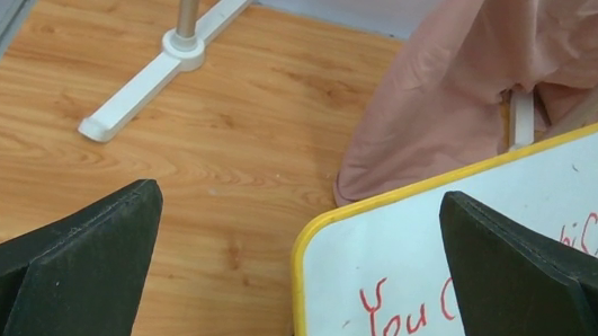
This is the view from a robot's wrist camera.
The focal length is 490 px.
Would you say the whiteboard at (x=380, y=329) is left or right of the gripper?
[A] left
[B] right
=> [B]
How far in the gripper's pointing direction does the whiteboard at (x=380, y=329) lie beyond the fingertips?
[A] 46mm
[B] 65mm
[C] 33mm
=> [C]
